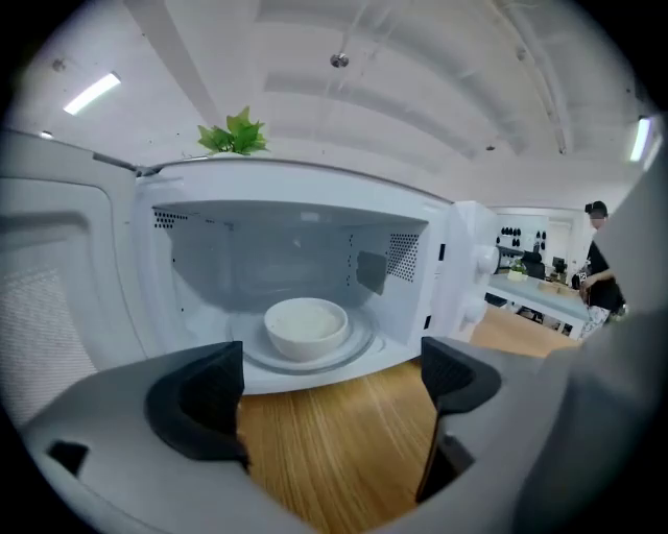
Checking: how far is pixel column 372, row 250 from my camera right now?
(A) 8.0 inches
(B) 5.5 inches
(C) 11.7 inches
C
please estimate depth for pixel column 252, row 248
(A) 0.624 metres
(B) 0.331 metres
B
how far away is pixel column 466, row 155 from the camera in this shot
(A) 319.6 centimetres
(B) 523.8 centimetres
A
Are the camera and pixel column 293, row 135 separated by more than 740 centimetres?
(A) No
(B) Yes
A
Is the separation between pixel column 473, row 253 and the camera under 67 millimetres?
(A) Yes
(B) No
B
